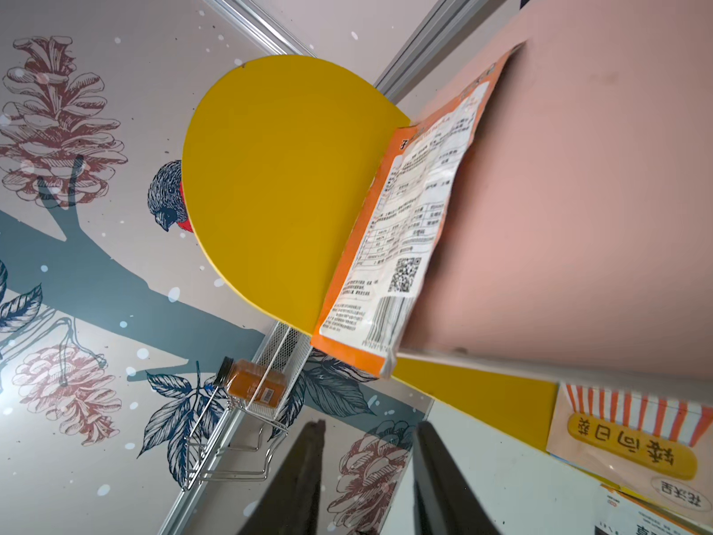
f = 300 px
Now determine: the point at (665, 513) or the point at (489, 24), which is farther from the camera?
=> Farther: the point at (489, 24)
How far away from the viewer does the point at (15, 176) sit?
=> Approximately 46.0 centimetres.
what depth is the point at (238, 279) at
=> Its depth is about 18.9 centimetres.
